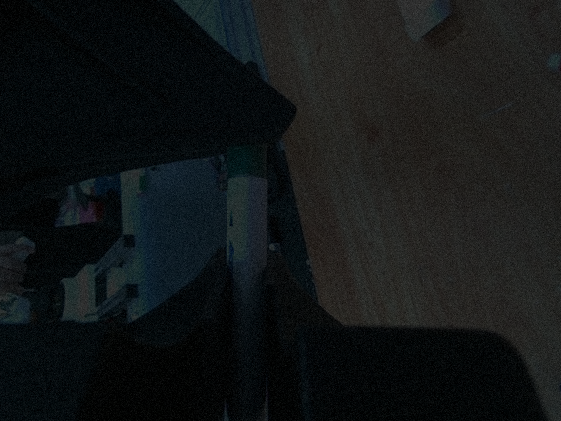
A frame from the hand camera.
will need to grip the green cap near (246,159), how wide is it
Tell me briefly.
Close to 1.2 centimeters.
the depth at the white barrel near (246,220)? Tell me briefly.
11.4 centimeters from the camera.
